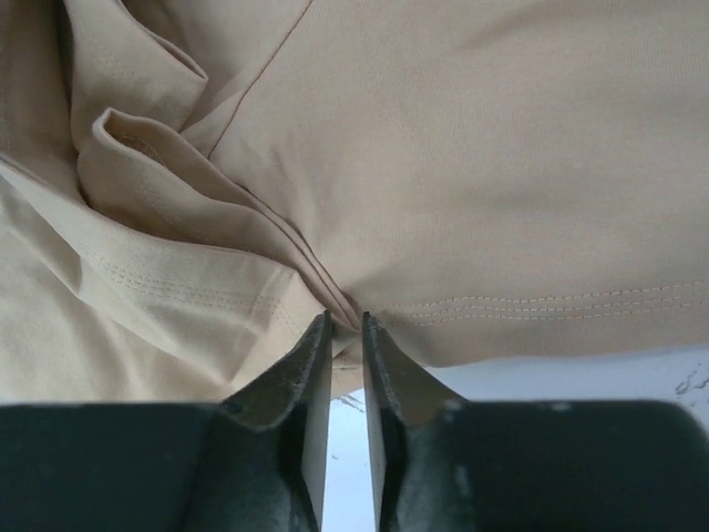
Q1. How far must the jaws travel forward to reach the level of the tan t-shirt seen at (465, 166)?
A1. About 2.6 cm

Q2. How far left or right of the fingertips is the tan t-shirt seen at (465, 166)?
A2. 3.6 cm to the right

